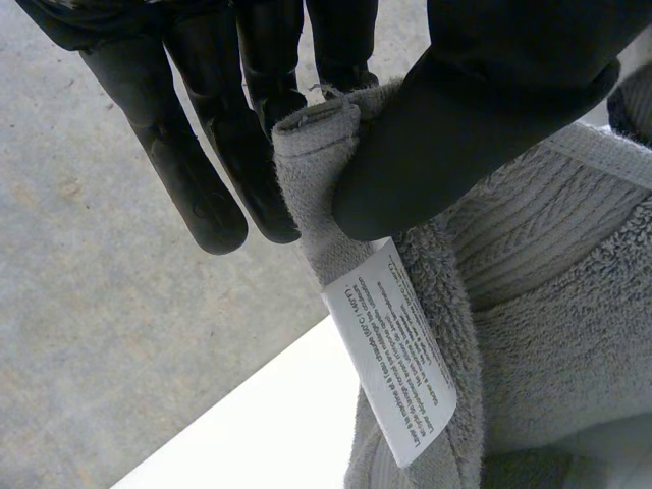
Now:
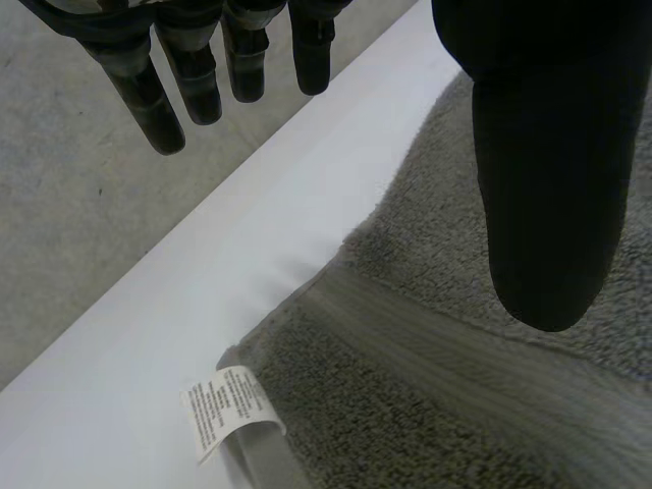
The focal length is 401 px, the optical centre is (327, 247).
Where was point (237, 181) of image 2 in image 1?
[317, 337]
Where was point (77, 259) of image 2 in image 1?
[184, 386]
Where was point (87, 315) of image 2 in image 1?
[181, 436]
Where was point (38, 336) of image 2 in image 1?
[141, 448]
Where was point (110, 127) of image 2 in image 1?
[229, 287]
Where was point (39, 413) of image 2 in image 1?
out of view
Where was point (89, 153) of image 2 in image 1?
[210, 305]
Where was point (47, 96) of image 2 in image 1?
[192, 264]
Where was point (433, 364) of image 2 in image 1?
out of view
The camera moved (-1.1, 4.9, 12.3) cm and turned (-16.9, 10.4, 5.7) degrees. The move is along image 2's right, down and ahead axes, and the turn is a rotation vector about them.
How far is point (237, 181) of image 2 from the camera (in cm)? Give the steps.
Same point in image 1: (317, 337)
Lens distortion: small
Without the rotation = (317, 337) rotated by (16.9, -10.4, -5.7) degrees = (247, 222)
Parallax in y = 222 − 181 = 41 px
Pixels from centre = 222 − 247 = -25 px
Depth = (focal length × move down − pixels from centre × move ahead) ÷ parallax = (401 × 4.9 − (-25) × 12.3) ÷ 41 = (1964.9 − (-307.5)) ÷ 41 = 2272.4 ÷ 41 = 55.4 cm
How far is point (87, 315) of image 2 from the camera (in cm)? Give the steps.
Same point in image 1: (181, 436)
Lens distortion: small
Without the rotation = (181, 436) rotated by (16.9, -10.4, -5.7) degrees = (125, 331)
Parallax in x = 125 − 87 = 38 px
Pixels from centre = 125 − 327 = -202 px
Depth = (focal length × move right − pixels from centre × move ahead) ÷ parallax = (401 × (-1.1) − (-202) × 12.3) ÷ 38 = (-441.1 − (-2484.6)) ÷ 38 = 2043.5 ÷ 38 = 53.8 cm
